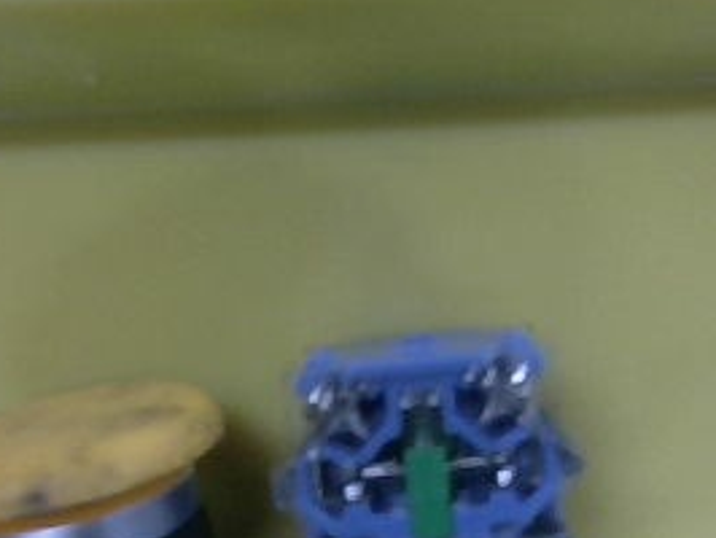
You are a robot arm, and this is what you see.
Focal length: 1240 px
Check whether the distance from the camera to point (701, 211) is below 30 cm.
Yes.
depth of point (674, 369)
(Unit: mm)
Point (674, 369) sits about 179 mm away.
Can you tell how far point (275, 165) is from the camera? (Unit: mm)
Approximately 175 mm.
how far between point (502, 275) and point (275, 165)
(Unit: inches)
Approximately 1.4 in.
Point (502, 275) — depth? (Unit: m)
Somewhere near 0.177 m.
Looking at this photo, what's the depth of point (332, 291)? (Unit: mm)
About 176 mm from the camera.
